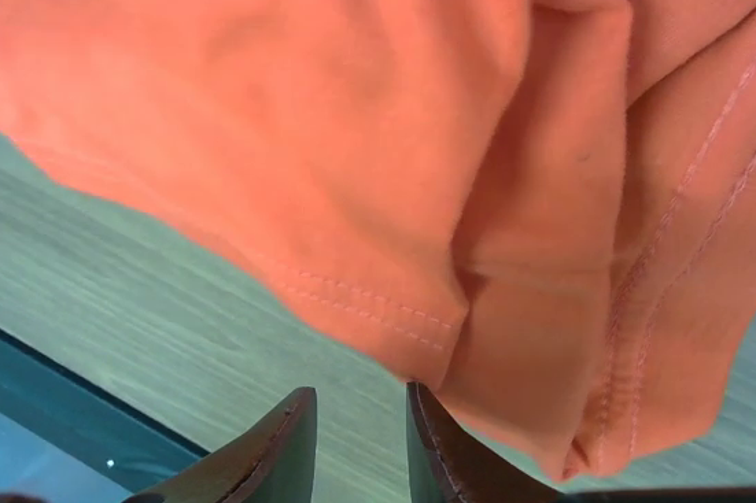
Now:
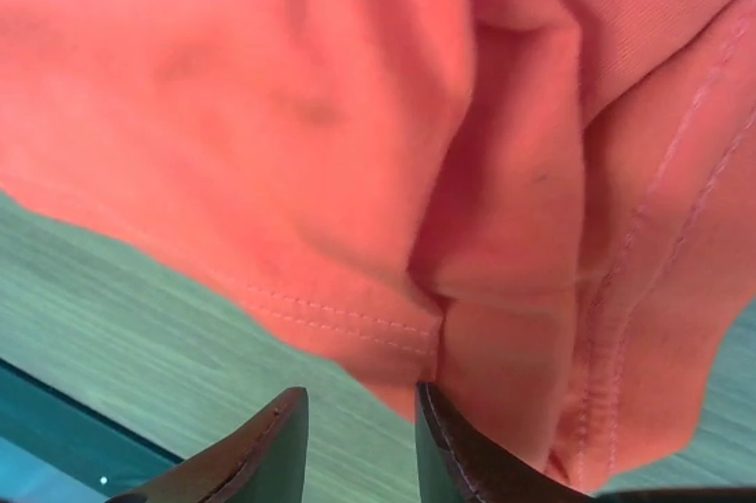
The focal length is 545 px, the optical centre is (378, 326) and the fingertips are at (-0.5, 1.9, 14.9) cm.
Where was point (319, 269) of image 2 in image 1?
[351, 249]
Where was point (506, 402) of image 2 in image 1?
[534, 383]
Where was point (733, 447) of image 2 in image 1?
[754, 435]
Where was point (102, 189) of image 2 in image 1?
[139, 161]
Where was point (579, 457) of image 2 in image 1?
[600, 440]
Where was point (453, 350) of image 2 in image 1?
[481, 331]
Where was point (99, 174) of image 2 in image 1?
[138, 146]
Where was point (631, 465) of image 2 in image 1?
[650, 450]
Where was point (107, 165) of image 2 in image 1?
[147, 136]
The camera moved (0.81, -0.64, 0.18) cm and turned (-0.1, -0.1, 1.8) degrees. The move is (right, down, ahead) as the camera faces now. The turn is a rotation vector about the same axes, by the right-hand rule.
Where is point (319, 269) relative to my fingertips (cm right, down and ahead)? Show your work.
Match in image 1: (351, 249)
Lens distortion: small
With the camera's turn undone = (351, 249) rotated by (0.1, 0.1, -1.8) degrees = (350, 249)
Parallax in x = 350 - 319 = 31 px
Pixels from centre = 350 - 378 = -28 px
Depth = (focal length × move right - pixels from centre × move ahead) / parallax = (545 × 0.81 - (-28) × 0.18) / 31 = (441.45 - (-5.04)) / 31 = 446.49 / 31 = 14.4 cm
Right of the camera = (x - centre x) × depth / focal length = (319 - 378) × 14.4 / 545 = -1.6 cm
Down from the camera = (y - centre y) × depth / focal length = (269 - 326) × 14.4 / 545 = -1.5 cm
From the fingertips = (right, down, depth) - fingertips = (-1.6, -1.5, 14.4) - (-0.5, 1.9, 14.9) = (-1.1, -3.4, -0.5) cm
Would closing now pinch that exact spot? no
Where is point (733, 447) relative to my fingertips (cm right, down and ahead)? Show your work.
Match in image 1: (754, 435)
Lens distortion: small
With the camera's turn undone = (754, 435) rotated by (0.1, 0.1, -1.8) degrees = (759, 422)
Parallax in x = 759 - 733 = 26 px
Pixels from centre = 759 - 378 = 381 px
Depth = (focal length × move right - pixels from centre × move ahead) / parallax = (545 × 0.81 - 381 × 0.18) / 26 = (441.45 - 68.58) / 26 = 372.87 / 26 = 14.3 cm
Right of the camera ≈ 9.5 cm
Down from the camera ≈ 3.2 cm
From the fingertips = (right, down, depth) - fingertips = (9.5, 3.2, 14.3) - (-0.5, 1.9, 14.9) = (10.0, 1.3, -0.6) cm
Would closing now pinch that exact spot? no
